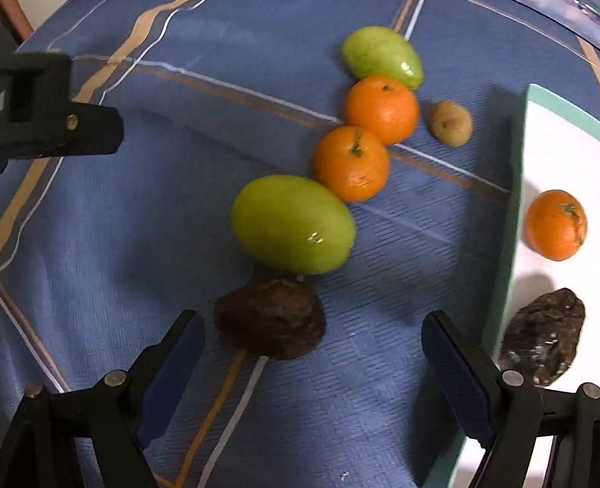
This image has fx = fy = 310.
**What depth does the camera see the spot at (305, 136) at?**
Roughly 164 millimeters.

**Taking depth into account, what's the distance between the green mango at (293, 224) and the dark wrinkled fruit at (542, 337)?**
The distance is about 108 millimeters.

**When you look at this photo, can you tell me which of the two, the spot at (215, 97) or the green mango at (293, 224), is positioned farther away from the camera that took it?**
The spot at (215, 97), it's more distant.

**What is the depth value of the spot at (390, 102)?**
134 millimeters, roughly.

**What's the depth of the spot at (238, 383) in this frame?**
It's about 126 millimeters away.

**what is distance of the dark wrinkled fruit at (542, 337) to the camera**
Approximately 90 millimeters.

**Please tell me the depth of the spot at (394, 443) as seen from the camera.**
Close to 111 millimeters.

